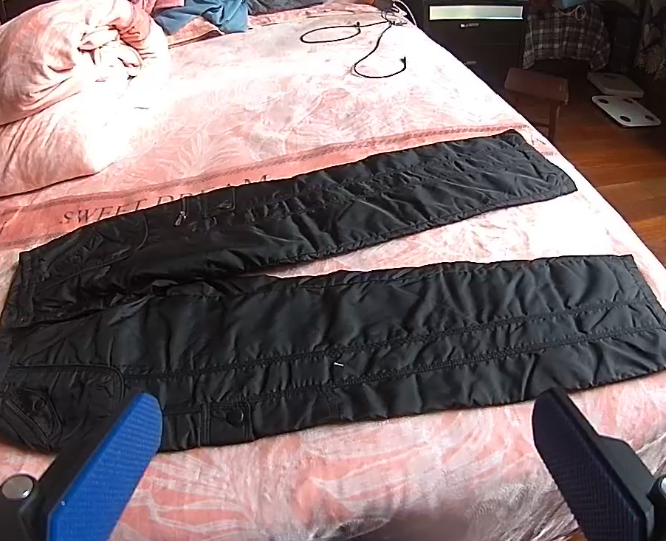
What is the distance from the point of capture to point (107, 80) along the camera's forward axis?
922mm

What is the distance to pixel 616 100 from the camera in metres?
1.854

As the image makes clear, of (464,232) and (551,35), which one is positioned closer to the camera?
(464,232)

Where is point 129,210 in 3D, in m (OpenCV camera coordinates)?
(-0.367, -0.107, 0.755)

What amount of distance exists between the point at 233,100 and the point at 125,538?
3.086 ft

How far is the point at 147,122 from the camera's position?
1.001m

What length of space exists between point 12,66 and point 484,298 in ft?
3.242

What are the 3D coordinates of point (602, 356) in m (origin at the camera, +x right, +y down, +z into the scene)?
(0.310, 0.100, 0.450)

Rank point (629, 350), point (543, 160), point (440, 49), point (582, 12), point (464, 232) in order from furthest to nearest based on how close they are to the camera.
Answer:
point (582, 12) > point (440, 49) > point (543, 160) > point (464, 232) > point (629, 350)

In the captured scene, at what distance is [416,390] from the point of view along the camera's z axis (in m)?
0.458

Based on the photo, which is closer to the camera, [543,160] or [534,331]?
[534,331]

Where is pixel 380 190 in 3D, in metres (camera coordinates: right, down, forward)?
(0.073, -0.124, 0.693)

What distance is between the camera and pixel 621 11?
6.152 ft

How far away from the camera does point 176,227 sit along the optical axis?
0.668 m

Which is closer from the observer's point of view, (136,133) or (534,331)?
(534,331)

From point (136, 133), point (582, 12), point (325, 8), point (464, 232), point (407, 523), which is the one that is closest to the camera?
point (407, 523)

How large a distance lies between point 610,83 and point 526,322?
2.223 m

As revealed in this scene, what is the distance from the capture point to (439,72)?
1055mm

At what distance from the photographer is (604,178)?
4.732ft

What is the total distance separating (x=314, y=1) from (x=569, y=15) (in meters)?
1.290

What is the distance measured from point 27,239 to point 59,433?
18.27 inches

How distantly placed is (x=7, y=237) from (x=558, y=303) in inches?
38.61

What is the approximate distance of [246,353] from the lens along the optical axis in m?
0.512
